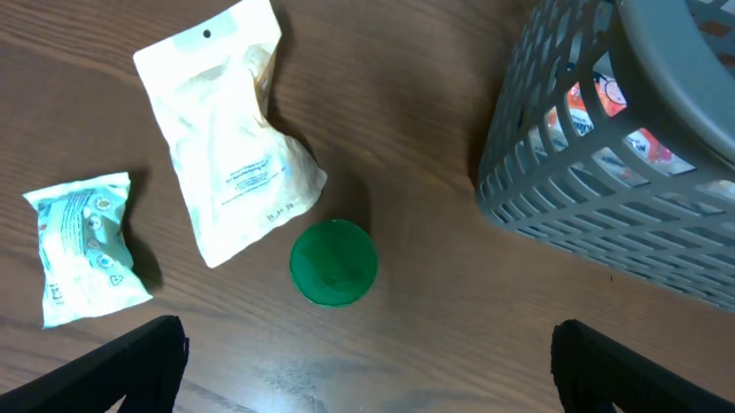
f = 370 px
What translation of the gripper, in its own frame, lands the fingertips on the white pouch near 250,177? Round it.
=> Left by 4 in; down by 2 in; forward by 9 in
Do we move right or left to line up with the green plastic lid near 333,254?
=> Left
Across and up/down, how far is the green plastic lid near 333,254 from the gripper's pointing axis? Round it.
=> Left by 1 in; down by 3 in
